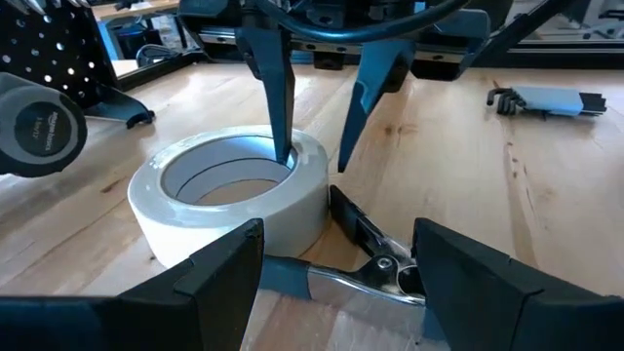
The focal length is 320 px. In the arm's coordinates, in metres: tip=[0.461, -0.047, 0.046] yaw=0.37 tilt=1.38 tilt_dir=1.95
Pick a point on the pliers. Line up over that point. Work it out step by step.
Pliers: at (374, 268)
Going straight down, the gripper lands at: (345, 326)
Offset right in the image ≈ 0.014 m
Offset up in the image ≈ 0.013 m
Image right, in the arm's axes = (cos(yaw), sin(yaw)) = (cos(0.37), sin(0.37)) = (0.932, 0.362)
Image up, in the arm's axes = (-sin(yaw), cos(yaw)) = (-0.362, 0.932)
Move = offset right × image right + offset up × image up = 0.014 × (0.932, 0.362) + 0.013 × (-0.362, 0.932) = (0.008, 0.017) m
New position = tip + move = (0.461, -0.047) + (0.008, 0.017) = (0.469, -0.030) m
Length of the move = √(0.008² + 0.017²) = 0.019 m
Lined up to begin with (within 0.02 m)? 0.019 < 0.02, so yes
